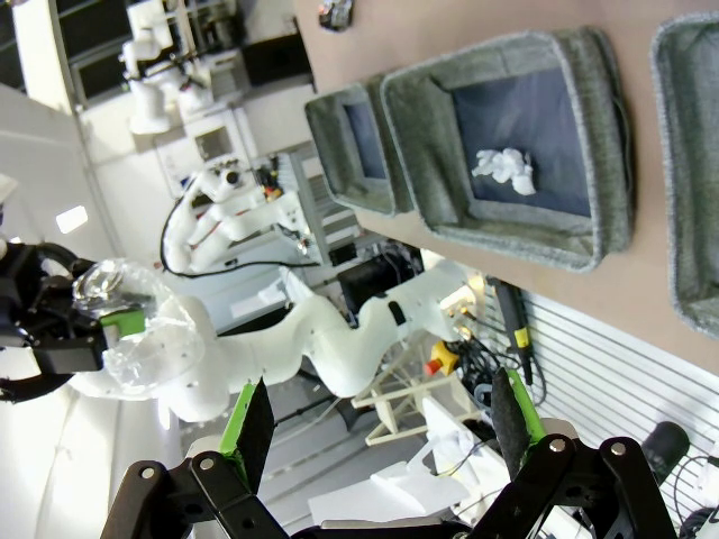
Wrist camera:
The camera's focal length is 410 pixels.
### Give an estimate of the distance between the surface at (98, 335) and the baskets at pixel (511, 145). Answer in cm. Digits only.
46.2

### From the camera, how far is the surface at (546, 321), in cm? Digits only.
73.6

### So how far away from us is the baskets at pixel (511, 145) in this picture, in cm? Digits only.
44.5

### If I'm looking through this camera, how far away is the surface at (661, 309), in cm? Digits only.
33.7

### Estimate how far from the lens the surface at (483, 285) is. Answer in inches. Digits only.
34.3

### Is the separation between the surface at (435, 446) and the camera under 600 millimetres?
nope

